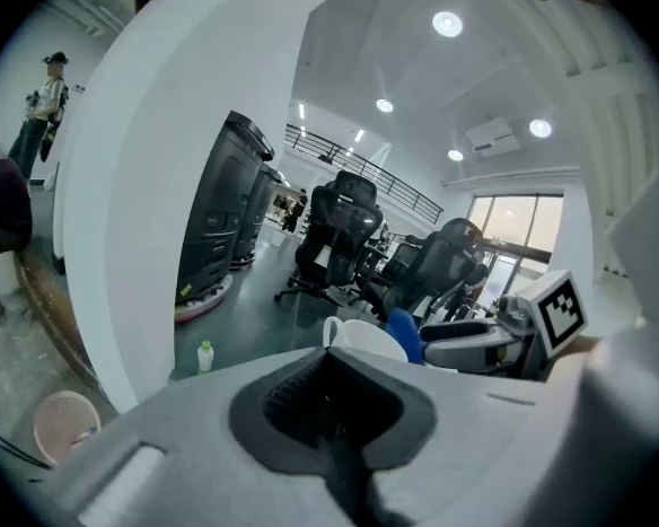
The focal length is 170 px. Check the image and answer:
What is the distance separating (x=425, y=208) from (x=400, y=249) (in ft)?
14.167

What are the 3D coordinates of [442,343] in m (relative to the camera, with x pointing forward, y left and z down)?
(0.151, -0.121, 0.085)

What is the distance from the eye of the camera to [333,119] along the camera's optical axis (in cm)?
482.0

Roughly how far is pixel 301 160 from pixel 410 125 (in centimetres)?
385.9

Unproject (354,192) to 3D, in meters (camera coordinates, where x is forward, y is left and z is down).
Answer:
(1.059, -0.166, -0.465)

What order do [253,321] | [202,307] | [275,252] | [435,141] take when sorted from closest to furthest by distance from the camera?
1. [202,307]
2. [253,321]
3. [275,252]
4. [435,141]

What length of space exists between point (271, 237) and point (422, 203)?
525.5cm

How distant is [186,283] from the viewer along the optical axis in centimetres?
66.6

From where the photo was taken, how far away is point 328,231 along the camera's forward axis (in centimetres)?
122.1

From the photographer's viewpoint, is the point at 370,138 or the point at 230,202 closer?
the point at 230,202

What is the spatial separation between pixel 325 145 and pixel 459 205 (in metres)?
5.554

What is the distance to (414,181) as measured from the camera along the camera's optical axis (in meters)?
5.522

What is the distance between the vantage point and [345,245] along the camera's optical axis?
123.6 centimetres

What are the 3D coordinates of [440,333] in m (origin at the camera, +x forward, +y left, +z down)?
(0.215, -0.164, 0.103)

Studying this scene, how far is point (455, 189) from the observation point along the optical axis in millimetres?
5433

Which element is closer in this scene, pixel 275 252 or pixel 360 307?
pixel 360 307

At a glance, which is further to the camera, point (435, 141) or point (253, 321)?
point (435, 141)

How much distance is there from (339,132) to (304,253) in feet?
19.687

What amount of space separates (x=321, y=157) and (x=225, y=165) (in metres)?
5.884

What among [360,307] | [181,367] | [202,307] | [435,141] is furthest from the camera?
[435,141]

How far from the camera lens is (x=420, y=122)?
421.0cm

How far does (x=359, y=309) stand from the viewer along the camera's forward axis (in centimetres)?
198.0

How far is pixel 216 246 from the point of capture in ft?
2.638
